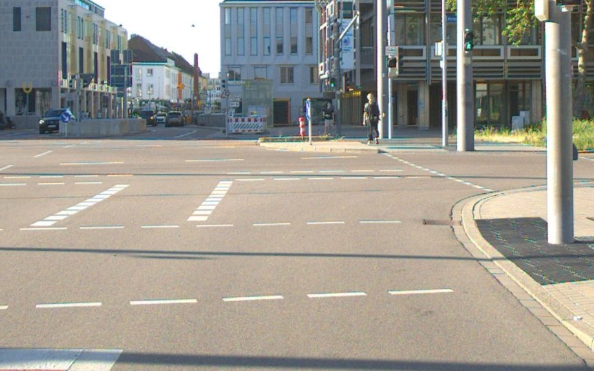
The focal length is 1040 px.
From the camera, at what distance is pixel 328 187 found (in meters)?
18.9

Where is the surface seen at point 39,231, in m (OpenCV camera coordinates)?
(-3.02, 0.50, 12.48)

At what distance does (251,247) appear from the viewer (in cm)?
1118

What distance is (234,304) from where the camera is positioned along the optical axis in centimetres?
801

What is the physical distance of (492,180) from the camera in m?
20.5

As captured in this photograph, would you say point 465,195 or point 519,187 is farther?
point 519,187

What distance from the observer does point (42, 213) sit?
47.5ft

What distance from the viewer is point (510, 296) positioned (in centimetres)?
836

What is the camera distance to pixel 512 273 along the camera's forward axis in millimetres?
9471

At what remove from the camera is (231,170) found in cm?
2319

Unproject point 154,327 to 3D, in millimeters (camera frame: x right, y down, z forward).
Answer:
(-961, 912, 7227)

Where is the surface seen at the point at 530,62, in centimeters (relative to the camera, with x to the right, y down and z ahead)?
(1496, -747, 6582)

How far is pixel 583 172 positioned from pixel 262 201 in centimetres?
939

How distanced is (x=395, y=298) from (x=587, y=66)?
6213 cm

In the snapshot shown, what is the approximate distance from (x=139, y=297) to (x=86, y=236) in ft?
12.1

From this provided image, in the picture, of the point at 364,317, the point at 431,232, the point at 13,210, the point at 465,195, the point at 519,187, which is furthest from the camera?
the point at 519,187

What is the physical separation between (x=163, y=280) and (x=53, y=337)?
83.3 inches

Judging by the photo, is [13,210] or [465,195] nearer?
[13,210]

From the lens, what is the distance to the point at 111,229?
1261cm

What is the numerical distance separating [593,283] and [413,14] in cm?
5883

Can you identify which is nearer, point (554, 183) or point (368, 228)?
point (368, 228)

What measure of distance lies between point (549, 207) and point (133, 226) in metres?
5.87

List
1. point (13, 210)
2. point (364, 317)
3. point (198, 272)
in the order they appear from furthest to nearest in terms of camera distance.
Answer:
point (13, 210)
point (198, 272)
point (364, 317)
